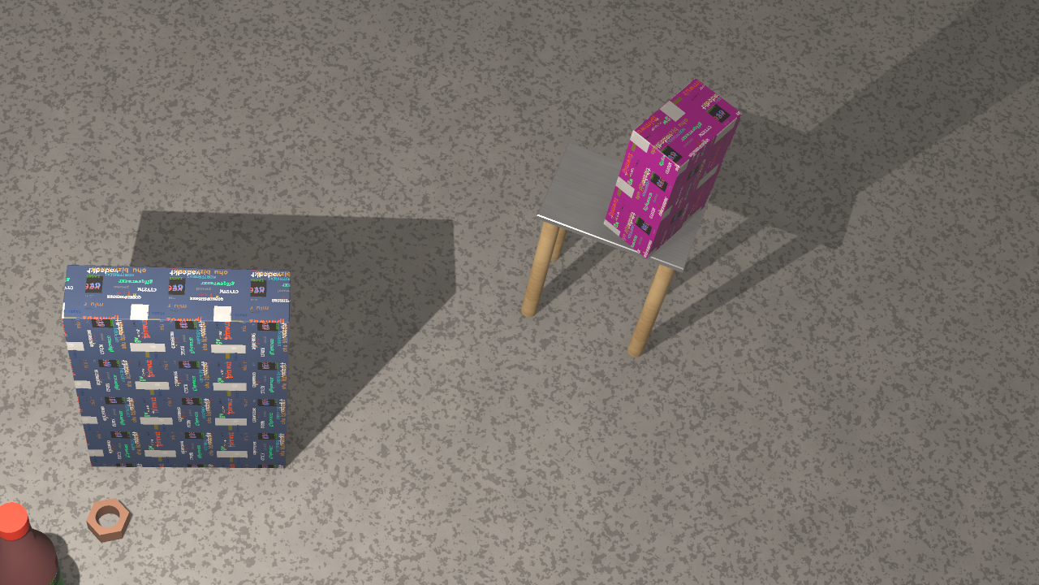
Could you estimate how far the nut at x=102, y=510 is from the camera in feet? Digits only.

5.6

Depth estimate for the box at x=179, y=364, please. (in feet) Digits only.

5.1

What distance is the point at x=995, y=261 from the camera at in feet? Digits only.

6.8

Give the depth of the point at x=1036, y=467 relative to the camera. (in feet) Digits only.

6.3

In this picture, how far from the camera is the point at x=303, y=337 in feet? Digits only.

6.1

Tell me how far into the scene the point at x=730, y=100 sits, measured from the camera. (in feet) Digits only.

7.0

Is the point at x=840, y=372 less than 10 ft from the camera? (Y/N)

Y

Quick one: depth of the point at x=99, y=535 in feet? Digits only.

5.5

